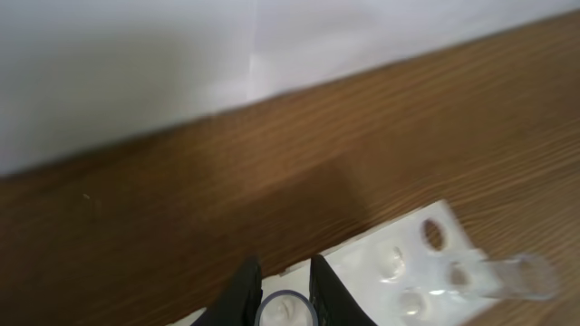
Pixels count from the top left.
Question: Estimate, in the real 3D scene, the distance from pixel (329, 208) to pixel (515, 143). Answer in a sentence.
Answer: It comes to 0.217 meters.

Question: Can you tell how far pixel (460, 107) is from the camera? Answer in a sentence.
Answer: I'd say 0.310 meters.

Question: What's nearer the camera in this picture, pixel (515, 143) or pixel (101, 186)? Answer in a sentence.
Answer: That would be pixel (101, 186).

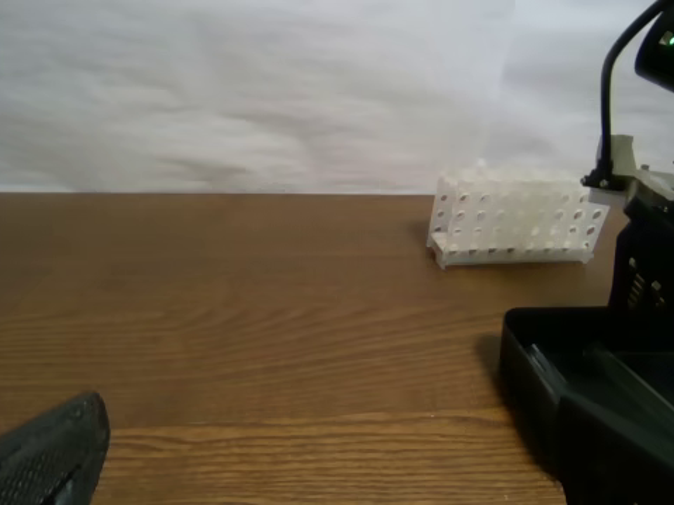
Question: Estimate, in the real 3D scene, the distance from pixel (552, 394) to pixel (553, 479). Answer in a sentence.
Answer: It comes to 0.051 meters.

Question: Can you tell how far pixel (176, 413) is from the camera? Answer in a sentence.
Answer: I'd say 0.301 meters.

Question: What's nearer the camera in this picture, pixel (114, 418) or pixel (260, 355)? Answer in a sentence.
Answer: That would be pixel (114, 418).

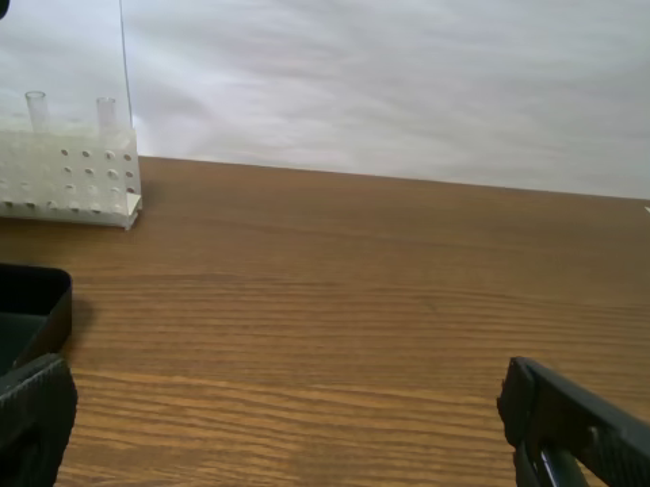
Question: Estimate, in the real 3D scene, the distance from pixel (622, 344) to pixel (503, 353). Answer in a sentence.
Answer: It comes to 0.116 meters.

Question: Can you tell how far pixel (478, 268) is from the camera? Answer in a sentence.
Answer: I'd say 0.465 meters.

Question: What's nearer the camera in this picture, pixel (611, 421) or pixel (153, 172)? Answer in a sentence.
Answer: That would be pixel (611, 421).

